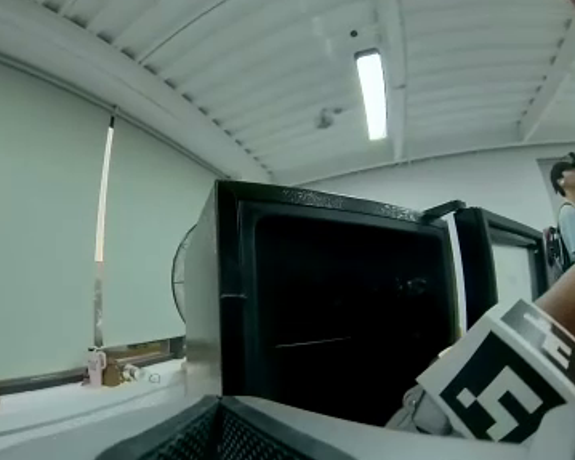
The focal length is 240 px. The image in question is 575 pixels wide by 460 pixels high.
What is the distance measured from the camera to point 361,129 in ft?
9.90

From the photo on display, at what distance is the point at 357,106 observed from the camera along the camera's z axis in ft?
8.70

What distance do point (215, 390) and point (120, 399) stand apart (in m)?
1.39

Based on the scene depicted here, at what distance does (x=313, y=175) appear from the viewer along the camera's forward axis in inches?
146.31

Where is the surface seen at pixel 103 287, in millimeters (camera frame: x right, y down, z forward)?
(-1253, 363, 1307)

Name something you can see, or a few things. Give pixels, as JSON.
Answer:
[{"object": "fridge", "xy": [338, 308]}]

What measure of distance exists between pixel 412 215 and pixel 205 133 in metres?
2.56

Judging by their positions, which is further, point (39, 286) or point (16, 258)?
point (39, 286)

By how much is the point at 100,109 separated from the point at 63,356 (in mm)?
1917

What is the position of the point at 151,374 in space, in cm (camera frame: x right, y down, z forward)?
(-85.8, 94.6, 122.2)

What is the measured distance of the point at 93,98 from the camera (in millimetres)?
1463

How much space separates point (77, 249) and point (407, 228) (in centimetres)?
172.8

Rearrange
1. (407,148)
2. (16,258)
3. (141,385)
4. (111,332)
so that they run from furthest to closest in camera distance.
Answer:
1. (407,148)
2. (111,332)
3. (141,385)
4. (16,258)

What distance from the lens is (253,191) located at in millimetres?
230

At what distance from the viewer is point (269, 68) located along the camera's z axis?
2072 mm

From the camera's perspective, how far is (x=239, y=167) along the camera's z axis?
3.08 meters

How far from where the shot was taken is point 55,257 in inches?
40.50

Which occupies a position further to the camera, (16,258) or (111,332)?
(111,332)
